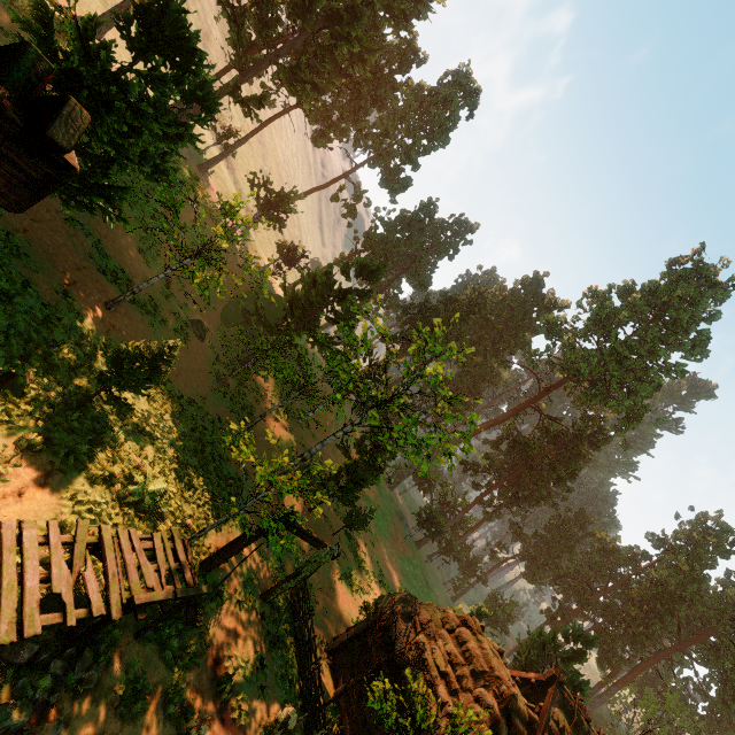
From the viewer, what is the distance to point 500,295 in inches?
2224

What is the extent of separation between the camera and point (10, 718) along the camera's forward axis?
236 inches

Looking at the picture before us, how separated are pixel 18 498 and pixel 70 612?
3620 mm

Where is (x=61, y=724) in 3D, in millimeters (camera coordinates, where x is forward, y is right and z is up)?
(6684, -5566, -6485)

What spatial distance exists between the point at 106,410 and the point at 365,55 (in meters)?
35.0

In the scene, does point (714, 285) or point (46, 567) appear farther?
point (714, 285)

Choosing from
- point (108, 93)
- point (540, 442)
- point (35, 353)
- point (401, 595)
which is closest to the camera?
point (108, 93)

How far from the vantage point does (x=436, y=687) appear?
44.7 ft

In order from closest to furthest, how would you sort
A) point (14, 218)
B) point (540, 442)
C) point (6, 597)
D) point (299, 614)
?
1. point (6, 597)
2. point (14, 218)
3. point (299, 614)
4. point (540, 442)

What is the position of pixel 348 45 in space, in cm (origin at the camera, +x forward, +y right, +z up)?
(2772, -143, 2430)

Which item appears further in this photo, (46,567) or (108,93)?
(108,93)

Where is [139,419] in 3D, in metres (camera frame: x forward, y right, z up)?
(14.00, -8.68, -1.99)

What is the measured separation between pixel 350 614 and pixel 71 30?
26280mm

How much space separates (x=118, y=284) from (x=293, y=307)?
12.2 m

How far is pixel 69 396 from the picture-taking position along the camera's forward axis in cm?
1134

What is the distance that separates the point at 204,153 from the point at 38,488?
41016 mm

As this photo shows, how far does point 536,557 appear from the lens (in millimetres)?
55719

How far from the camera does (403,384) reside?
802 inches

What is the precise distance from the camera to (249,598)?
46.2 feet

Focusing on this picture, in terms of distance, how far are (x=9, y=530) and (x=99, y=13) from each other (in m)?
41.5

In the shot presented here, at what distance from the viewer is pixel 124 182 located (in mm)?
23109

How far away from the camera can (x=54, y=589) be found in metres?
6.30

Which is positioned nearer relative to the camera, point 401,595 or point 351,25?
point 401,595
